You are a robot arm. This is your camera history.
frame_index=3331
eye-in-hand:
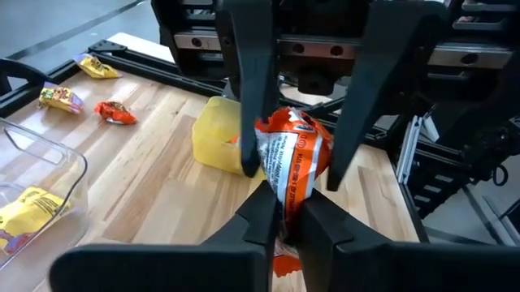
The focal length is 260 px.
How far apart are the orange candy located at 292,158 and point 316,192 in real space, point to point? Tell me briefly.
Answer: That's roughly 1.6 centimetres.
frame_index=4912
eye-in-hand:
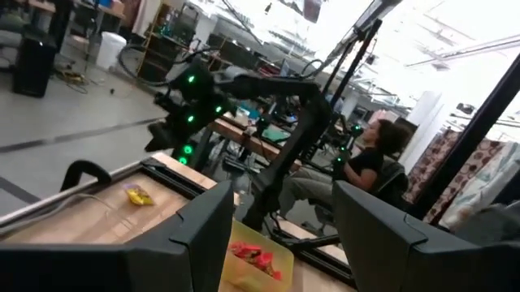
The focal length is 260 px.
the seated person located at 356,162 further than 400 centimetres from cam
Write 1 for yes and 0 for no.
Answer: 0
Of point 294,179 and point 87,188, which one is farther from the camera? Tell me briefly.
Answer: Point 294,179, I'd say.
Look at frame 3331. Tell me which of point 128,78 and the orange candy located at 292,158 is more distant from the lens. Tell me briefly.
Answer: The farther one is point 128,78.
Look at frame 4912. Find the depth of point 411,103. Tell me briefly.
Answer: Around 464.8 centimetres.
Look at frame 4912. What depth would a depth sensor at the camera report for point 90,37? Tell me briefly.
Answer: Roughly 444.3 centimetres from the viewpoint.
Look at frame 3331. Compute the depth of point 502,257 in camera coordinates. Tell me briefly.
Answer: It's 3.6 centimetres away.
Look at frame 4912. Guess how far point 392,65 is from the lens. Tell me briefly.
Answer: Approximately 457.3 centimetres.
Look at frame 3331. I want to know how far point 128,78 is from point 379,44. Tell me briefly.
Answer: My estimate is 60.6 centimetres.
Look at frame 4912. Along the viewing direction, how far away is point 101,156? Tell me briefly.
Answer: About 235.2 centimetres.
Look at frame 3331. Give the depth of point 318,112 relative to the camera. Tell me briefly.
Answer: Roughly 62.1 centimetres from the viewpoint.
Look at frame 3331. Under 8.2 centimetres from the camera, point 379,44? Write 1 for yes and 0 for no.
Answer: 0
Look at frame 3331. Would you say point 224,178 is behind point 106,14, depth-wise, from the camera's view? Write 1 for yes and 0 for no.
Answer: 0
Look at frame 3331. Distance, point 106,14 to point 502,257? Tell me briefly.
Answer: About 361.3 centimetres.
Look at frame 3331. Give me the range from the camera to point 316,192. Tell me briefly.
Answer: About 9.0 centimetres.
